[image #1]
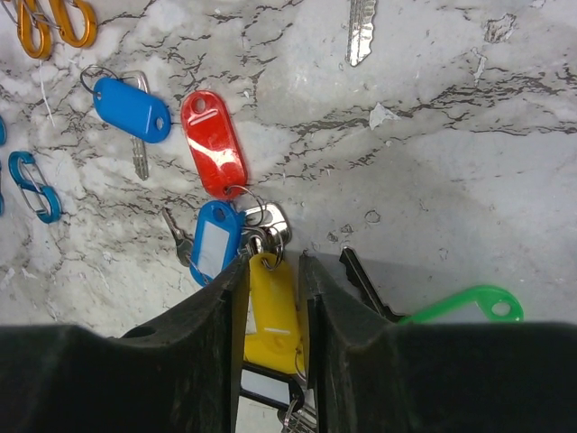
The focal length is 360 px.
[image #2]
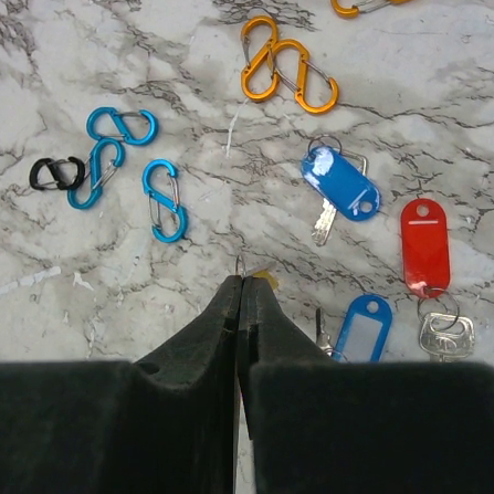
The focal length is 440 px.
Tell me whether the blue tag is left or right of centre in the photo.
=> right
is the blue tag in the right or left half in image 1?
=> left
